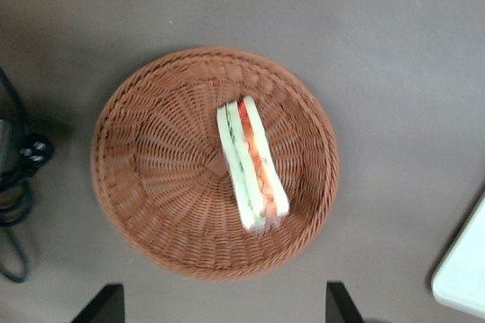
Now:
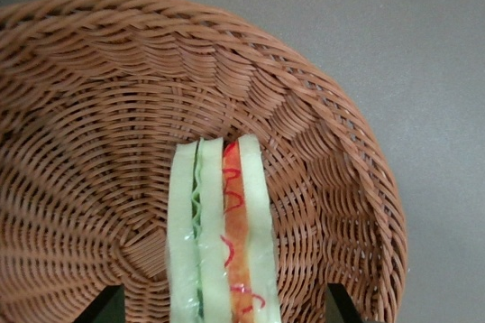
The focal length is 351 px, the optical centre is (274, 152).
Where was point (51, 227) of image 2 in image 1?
[170, 162]
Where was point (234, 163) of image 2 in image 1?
[244, 110]
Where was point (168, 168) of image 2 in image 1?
[215, 121]
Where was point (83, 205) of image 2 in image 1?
[182, 148]
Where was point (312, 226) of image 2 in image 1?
[292, 134]
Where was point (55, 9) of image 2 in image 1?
[157, 65]
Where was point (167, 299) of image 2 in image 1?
[231, 187]
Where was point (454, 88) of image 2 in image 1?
[351, 46]
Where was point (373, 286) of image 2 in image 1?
[324, 154]
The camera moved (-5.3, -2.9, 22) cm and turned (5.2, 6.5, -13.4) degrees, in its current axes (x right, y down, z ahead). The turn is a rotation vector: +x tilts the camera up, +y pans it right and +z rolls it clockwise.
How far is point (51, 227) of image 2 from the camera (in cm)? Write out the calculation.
In image 1: (170, 162)
Lens distortion: small
With the camera's turn undone = (170, 162) rotated by (-5.2, -6.5, 13.4) degrees = (122, 165)
Shift in x = 122 - 51 = 71 px
Pixels from centre = 122 - 274 = -152 px
Depth = (focal length * move right - pixels from centre * move ahead) / shift = (351 * (-5.3) - (-152) * 22) / 71 = (-1860.3 - (-3344)) / 71 = 1483.7 / 71 = 20.9 cm
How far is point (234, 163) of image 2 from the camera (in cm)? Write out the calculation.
In image 1: (244, 110)
Lens distortion: small
With the camera's turn undone = (244, 110) rotated by (-5.2, -6.5, 13.4) degrees = (211, 131)
Shift in y = 131 - 163 = -32 px
Pixels from centre = 131 - 152 = -21 px
Depth = (focal length * move down - pixels from centre * move ahead) / shift = (351 * (-2.9) - (-21) * 22) / (-32) = (-1017.9 - (-462)) / (-32) = -555.9 / (-32) = 17.4 cm
